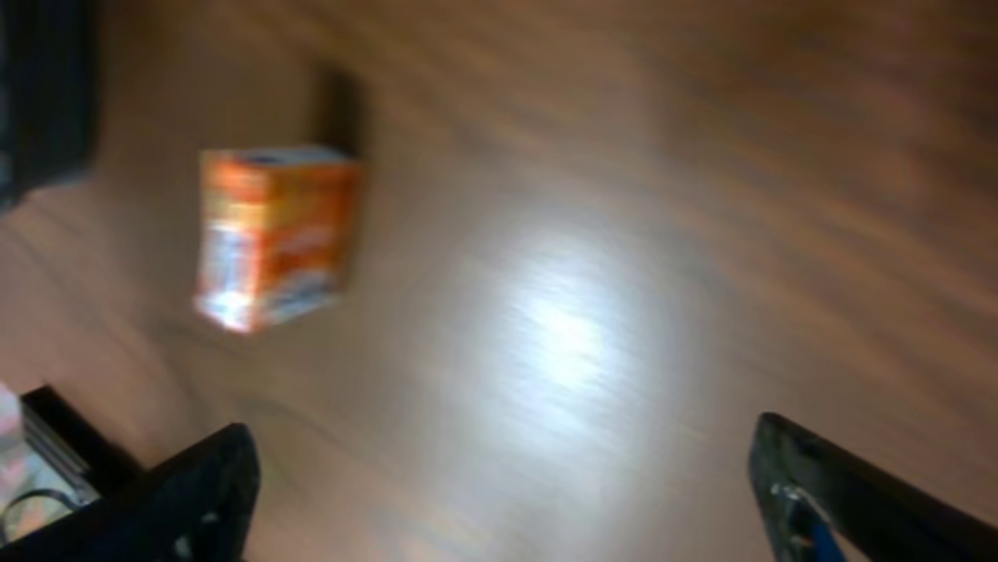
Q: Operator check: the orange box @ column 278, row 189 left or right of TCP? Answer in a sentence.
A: Pretty sure it's left.
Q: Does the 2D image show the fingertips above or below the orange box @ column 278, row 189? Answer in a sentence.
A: The fingertips appear below the orange box @ column 278, row 189 in the 2D image.
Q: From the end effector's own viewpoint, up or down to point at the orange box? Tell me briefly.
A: Needs to go up.
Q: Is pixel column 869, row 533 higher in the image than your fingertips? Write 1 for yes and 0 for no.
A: 0.
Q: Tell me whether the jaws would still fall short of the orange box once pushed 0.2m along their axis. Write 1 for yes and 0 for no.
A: 0
